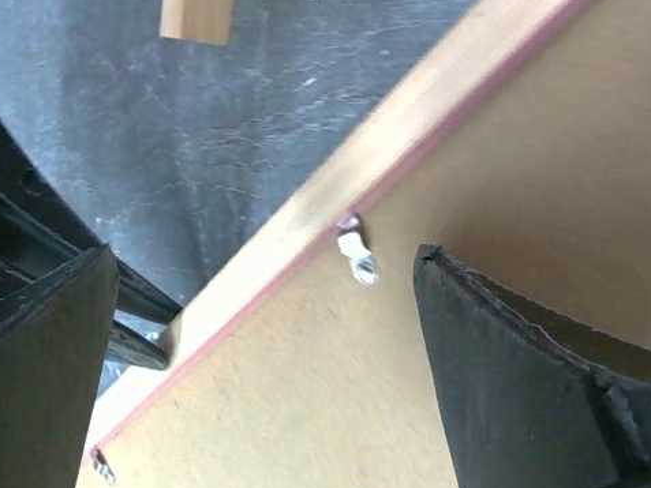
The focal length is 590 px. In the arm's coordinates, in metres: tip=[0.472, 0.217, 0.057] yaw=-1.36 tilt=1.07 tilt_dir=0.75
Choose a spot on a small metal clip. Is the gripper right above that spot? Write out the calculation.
Small metal clip: at (351, 241)
Spot straight below the gripper: (346, 246)
Offset right in the image ≈ 0.001 m
Offset up in the image ≈ 0.001 m
Image right, in the arm's axes = (cos(yaw), sin(yaw)) = (cos(-1.36), sin(-1.36)) = (0.209, -0.978)
Image up, in the arm's axes = (-sin(yaw), cos(yaw)) = (0.978, 0.209)
Move = offset right × image right + offset up × image up = 0.001 × (0.209, -0.978) + 0.001 × (0.978, 0.209) = (0.001, -0.001) m
Target = tip + move = (0.472, 0.217) + (0.001, -0.001) = (0.473, 0.216) m
Distance to move = √(0.001² + (-0.001)²) = 0.001 m
Lined up (within 0.02 m)? 0.001 < 0.02, so yes
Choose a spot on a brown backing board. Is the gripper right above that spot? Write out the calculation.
Brown backing board: at (636, 184)
Spot straight below the gripper: (346, 246)
Offset right in the image ≈ 0.073 m
Offset up in the image ≈ 0.018 m
Image right, in the arm's axes = (cos(yaw), sin(yaw)) = (cos(-1.36), sin(-1.36)) = (0.209, -0.978)
Image up, in the arm's axes = (-sin(yaw), cos(yaw)) = (0.978, 0.209)
Move = offset right × image right + offset up × image up = 0.073 × (0.209, -0.978) + 0.018 × (0.978, 0.209) = (0.033, -0.068) m
Target = tip + move = (0.472, 0.217) + (0.033, -0.068) = (0.505, 0.149) m
Distance to move = √(0.033² + (-0.068)²) = 0.076 m
Lined up (within 0.02 m)? 0.076 ≥ 0.02, so no
